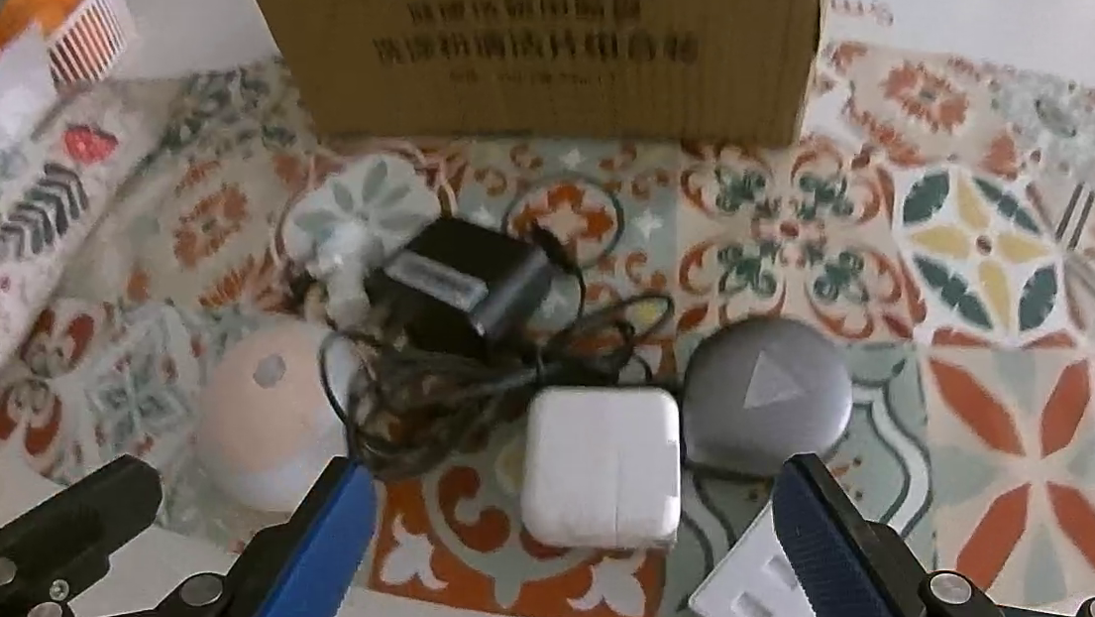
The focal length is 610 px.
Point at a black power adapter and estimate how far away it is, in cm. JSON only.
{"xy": [459, 287], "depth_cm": 19.5}
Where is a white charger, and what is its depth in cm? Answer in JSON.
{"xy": [602, 470], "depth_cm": 16.3}
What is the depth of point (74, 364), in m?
0.24
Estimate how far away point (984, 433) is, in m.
0.18
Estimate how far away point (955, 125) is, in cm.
25.9
